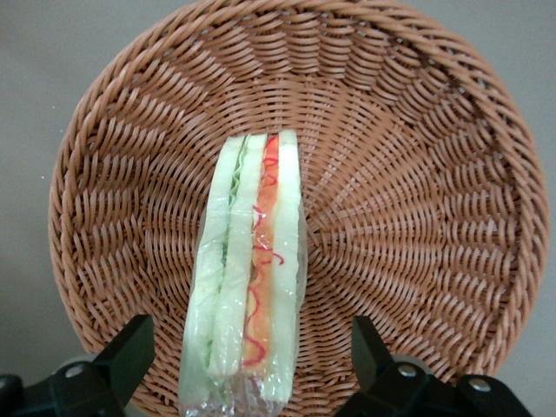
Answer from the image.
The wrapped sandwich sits fourteen centimetres from the camera.
